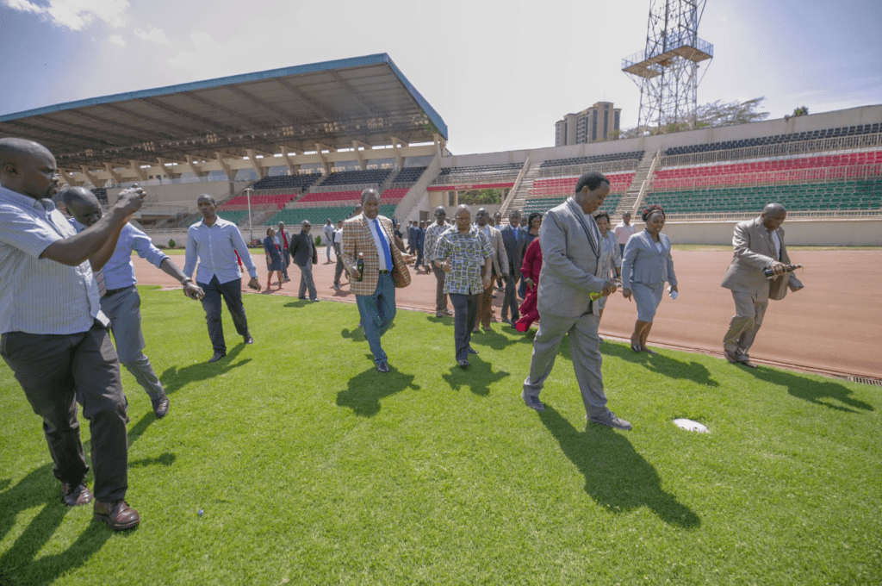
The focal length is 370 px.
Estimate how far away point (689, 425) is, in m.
3.203
